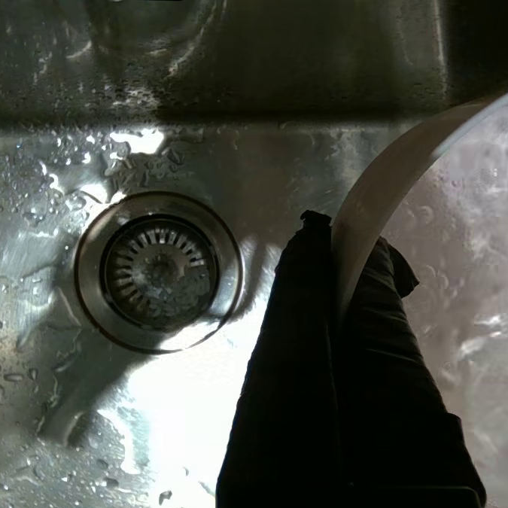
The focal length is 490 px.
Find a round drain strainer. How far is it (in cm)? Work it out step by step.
Location: (159, 268)
Opposite edges: (75, 272), (241, 272)
Apparent span = 241 - 75 = 166 px
Physical span ≈ 11.3 cm
Depth = focal length · physical span / apparent span = 490 · 11.3 / 166 = 33.4 cm
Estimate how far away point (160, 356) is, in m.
0.35
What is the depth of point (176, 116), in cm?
32.6
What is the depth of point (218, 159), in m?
0.34
